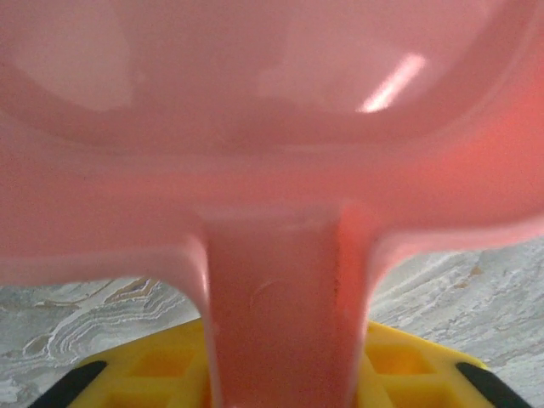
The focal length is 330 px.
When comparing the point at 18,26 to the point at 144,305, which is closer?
the point at 18,26

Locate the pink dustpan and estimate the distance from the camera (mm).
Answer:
[272,127], 81 mm

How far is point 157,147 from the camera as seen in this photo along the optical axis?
8.1 centimetres

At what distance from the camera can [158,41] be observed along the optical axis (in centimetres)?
7.2

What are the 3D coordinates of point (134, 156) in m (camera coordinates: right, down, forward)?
(-0.034, -0.012, 0.081)

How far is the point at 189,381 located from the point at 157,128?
55mm

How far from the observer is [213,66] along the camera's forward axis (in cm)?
7.5

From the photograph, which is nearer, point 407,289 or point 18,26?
point 18,26

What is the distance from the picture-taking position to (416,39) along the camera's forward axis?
0.244 feet

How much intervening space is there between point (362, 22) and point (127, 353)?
0.083 metres

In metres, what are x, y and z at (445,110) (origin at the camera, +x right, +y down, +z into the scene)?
(0.041, -0.022, 0.079)

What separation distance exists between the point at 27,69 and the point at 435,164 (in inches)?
3.63

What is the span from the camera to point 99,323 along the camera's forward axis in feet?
0.407

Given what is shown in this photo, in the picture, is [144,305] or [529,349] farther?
[529,349]

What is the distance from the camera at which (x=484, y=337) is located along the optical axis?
141mm

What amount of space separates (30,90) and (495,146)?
10.3 centimetres

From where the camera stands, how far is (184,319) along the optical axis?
125 millimetres

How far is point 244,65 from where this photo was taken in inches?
2.95
